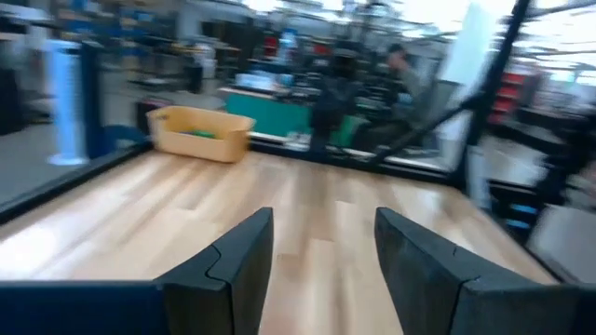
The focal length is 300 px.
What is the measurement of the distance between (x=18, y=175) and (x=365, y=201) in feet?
8.31

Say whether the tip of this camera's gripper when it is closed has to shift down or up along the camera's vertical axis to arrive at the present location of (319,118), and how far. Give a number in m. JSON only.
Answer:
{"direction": "up", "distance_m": 0.145}

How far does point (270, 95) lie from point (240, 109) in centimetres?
18.9

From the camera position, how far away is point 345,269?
0.38 m

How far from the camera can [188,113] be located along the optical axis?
2.423 ft

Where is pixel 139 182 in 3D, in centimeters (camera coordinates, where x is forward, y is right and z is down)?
(50.6, -27.1, 2.1)

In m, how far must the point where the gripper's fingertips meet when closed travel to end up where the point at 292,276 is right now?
0.27

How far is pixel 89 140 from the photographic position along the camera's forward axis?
185.3 cm

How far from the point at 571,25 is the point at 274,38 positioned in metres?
3.01

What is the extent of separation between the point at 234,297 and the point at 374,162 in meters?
0.73

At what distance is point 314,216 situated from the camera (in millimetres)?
498

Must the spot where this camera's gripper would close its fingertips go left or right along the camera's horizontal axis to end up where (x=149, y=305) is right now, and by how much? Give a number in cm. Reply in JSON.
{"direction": "left", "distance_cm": 2.8}

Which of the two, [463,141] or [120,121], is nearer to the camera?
[463,141]

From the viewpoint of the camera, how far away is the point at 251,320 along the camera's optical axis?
0.08m

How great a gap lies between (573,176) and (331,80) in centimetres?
66.4

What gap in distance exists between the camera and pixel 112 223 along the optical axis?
1.283 feet

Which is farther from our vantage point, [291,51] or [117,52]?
[117,52]

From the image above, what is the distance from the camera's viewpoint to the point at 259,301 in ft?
0.28

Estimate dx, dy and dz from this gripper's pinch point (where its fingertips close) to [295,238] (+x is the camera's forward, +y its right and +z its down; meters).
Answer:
(0.317, -0.016, 0.077)

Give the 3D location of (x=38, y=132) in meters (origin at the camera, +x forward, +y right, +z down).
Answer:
(2.837, -2.486, -0.360)

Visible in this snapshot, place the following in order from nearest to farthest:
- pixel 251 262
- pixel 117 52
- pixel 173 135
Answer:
pixel 251 262
pixel 173 135
pixel 117 52

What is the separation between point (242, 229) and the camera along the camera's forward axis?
85 millimetres

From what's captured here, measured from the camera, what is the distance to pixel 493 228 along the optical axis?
563 millimetres

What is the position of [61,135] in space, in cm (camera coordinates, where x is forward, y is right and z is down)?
(231.8, -184.9, -27.2)

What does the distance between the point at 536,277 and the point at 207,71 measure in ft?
14.80

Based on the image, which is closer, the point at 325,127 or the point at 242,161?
the point at 242,161

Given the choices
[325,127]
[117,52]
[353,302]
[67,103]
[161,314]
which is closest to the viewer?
[161,314]
